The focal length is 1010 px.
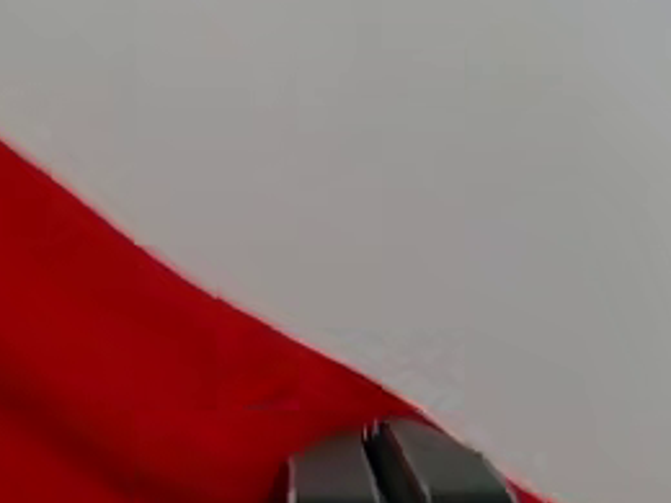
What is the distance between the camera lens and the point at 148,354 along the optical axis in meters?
0.095

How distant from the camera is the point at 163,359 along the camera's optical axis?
0.095 m

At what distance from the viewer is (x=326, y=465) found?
0.081 meters

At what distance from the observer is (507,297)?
113 millimetres

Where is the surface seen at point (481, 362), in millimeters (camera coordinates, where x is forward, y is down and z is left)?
(108, 12, -16)

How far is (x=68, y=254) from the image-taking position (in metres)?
0.099

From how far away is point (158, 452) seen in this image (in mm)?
91

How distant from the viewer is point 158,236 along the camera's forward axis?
0.105 metres

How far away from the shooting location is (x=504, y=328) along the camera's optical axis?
111 mm

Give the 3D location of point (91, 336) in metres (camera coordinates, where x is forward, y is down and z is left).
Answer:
(0.094, 0.008, 0.023)

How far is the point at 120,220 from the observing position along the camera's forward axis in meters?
0.102

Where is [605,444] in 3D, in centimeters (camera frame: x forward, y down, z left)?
(10.4, 2.0, -2.8)

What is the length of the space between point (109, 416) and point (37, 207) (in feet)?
0.077
